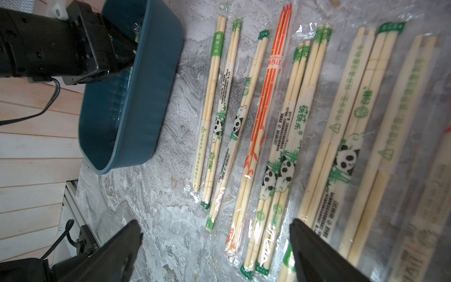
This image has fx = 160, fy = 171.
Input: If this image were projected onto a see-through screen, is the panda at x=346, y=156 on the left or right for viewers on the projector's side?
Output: right
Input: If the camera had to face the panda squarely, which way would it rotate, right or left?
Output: right
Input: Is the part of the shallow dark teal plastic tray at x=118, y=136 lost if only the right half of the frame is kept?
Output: yes
